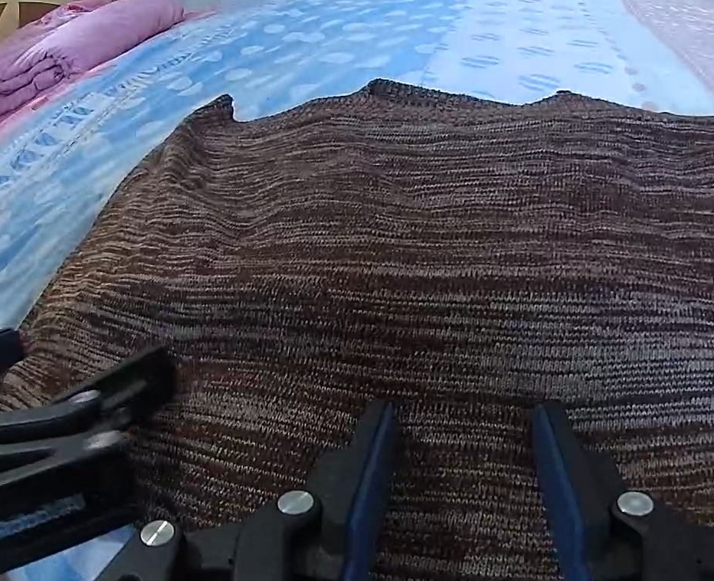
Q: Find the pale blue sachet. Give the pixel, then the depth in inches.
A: no pale blue sachet visible
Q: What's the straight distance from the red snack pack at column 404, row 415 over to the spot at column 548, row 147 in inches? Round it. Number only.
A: no red snack pack visible
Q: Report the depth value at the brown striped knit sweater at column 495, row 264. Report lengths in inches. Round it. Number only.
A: 6
